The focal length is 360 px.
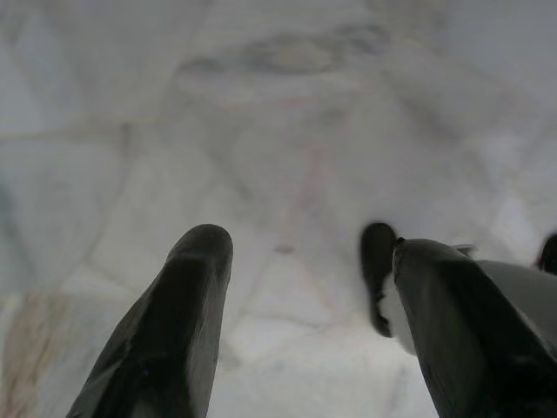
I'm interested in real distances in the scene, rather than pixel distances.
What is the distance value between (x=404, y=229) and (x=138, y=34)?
2.433 feet

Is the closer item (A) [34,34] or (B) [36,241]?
(B) [36,241]

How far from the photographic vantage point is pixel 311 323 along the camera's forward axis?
634 mm

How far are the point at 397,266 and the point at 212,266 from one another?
57 millimetres

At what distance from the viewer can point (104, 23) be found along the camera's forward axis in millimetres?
841

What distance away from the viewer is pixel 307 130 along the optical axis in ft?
2.067

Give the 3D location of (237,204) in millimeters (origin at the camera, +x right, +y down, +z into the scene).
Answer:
(-81, -7, 645)

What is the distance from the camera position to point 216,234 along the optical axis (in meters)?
0.094

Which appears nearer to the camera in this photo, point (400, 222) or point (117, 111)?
point (400, 222)

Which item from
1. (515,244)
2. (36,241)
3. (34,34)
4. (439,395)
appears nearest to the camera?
(439,395)

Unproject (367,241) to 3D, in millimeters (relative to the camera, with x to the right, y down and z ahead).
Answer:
(149, 58, 611)

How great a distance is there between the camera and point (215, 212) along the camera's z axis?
650 mm

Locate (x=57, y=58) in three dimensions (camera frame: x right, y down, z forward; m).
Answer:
(-0.542, -0.362, 0.850)

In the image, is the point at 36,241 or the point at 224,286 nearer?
the point at 224,286

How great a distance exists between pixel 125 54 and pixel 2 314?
626 millimetres

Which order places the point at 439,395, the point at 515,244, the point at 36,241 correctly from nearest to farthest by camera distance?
the point at 439,395 < the point at 515,244 < the point at 36,241

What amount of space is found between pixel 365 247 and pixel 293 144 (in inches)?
8.70

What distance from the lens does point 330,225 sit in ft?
2.062

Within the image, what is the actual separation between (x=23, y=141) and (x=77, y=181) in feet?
0.630

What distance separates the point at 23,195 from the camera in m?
0.826

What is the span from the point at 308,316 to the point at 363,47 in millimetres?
489

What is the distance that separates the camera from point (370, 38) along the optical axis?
623mm

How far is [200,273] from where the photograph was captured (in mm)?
70
